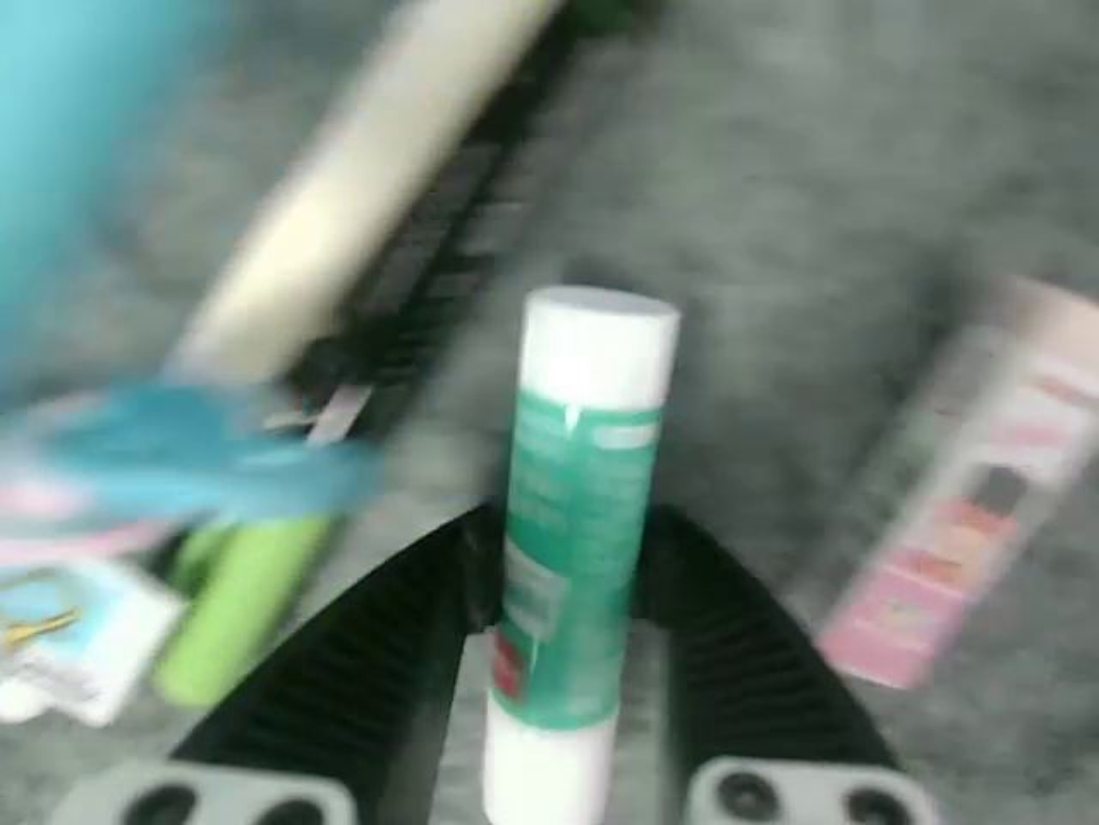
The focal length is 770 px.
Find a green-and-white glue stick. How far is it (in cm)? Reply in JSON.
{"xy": [586, 415], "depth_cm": 9.8}
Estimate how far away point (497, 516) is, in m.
0.118
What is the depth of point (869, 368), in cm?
11.2
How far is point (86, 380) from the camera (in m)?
0.110
